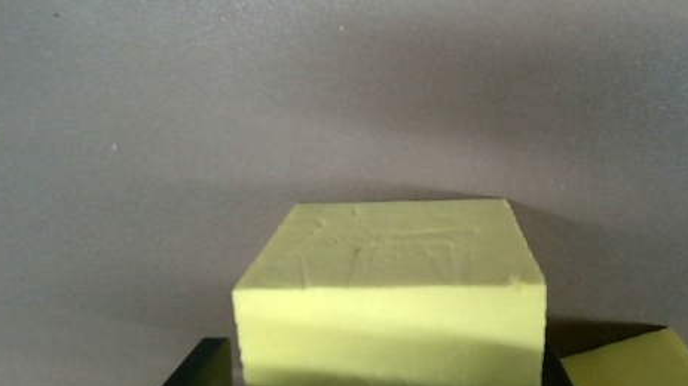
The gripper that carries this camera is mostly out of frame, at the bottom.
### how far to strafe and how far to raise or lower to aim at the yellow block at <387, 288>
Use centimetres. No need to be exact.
1 right; 4 up

